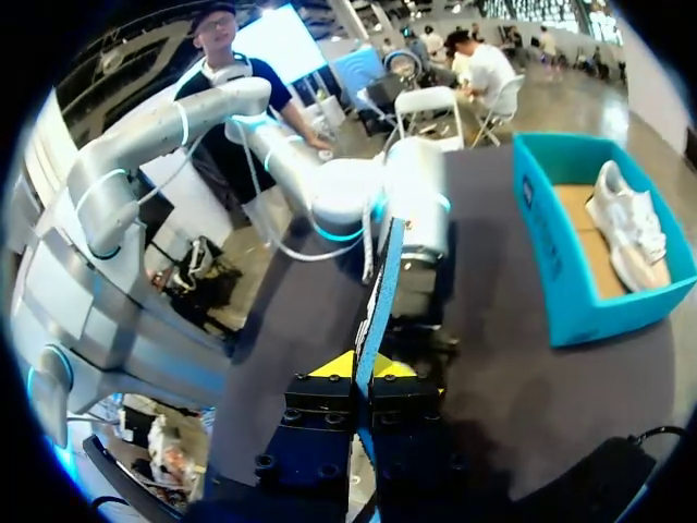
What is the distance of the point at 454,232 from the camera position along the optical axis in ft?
1.418

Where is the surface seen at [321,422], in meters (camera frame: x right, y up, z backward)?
(-0.015, -0.056, -0.068)

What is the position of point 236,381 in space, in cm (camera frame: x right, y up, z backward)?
(-28.8, -25.9, -41.5)

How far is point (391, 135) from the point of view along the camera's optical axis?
256.7cm

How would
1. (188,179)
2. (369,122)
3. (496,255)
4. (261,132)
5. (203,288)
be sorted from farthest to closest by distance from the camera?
(369,122) > (188,179) > (203,288) > (261,132) > (496,255)

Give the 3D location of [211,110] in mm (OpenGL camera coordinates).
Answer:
(-310, 320, -306)

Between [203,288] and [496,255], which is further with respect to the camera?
[203,288]

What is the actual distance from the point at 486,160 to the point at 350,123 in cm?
420.6

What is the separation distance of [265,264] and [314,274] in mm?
1746

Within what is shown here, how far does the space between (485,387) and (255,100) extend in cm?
69.1

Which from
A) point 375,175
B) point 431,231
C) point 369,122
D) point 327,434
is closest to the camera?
point 327,434

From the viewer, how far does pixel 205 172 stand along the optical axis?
2257 millimetres

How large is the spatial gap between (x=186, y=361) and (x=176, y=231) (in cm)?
238.0

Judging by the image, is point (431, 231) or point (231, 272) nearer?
point (431, 231)

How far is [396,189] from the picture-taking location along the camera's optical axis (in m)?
0.294

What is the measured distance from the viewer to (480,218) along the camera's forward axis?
1.392 feet

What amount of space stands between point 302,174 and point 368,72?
2652mm

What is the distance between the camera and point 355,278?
46.2 centimetres

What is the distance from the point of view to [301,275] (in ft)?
1.755

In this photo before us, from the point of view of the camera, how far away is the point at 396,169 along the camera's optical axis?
0.299 metres

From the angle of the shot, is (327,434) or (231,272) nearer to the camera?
(327,434)

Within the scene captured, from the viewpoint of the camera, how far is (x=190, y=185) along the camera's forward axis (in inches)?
84.63

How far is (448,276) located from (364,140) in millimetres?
3219
